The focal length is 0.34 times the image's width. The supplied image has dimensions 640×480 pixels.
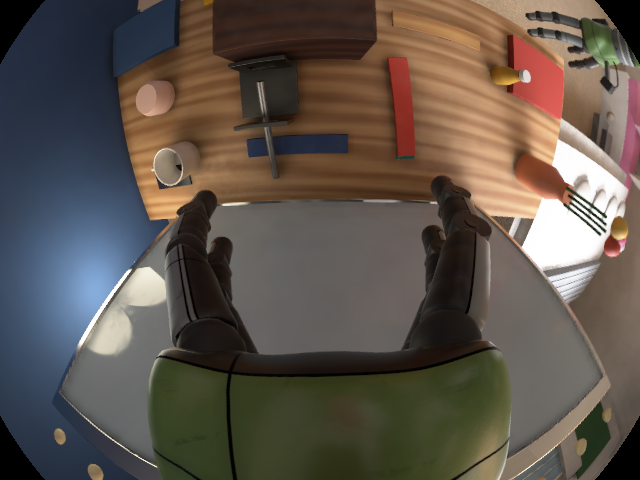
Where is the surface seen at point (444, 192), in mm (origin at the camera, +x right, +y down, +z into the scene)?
(63, -24, 98)

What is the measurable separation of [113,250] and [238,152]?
0.501 metres

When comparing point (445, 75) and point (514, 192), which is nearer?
point (445, 75)

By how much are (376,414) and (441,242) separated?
121mm

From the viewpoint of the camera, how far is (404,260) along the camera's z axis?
376mm

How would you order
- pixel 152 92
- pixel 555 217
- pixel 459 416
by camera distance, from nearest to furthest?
pixel 459 416
pixel 152 92
pixel 555 217

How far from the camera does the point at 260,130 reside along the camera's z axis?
0.500m

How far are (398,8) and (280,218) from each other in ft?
2.059

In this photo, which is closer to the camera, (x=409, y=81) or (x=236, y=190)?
(x=409, y=81)

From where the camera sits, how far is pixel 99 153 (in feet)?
1.221

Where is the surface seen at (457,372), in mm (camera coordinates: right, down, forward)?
(23, 22, 27)

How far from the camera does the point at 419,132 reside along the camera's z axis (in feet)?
1.611

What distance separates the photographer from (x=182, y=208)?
10.2 centimetres

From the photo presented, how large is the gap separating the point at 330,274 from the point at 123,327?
370 millimetres

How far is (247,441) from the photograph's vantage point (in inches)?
0.80

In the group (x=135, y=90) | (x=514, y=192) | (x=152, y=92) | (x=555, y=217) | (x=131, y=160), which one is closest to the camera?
(x=152, y=92)

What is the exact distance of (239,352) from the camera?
41 millimetres

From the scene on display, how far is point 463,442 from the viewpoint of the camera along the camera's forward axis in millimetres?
18

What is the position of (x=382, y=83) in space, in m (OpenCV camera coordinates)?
(0.152, -0.380, 0.426)

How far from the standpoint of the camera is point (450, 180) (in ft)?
0.360

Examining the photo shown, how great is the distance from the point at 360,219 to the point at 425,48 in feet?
1.593

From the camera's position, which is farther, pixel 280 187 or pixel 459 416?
pixel 280 187
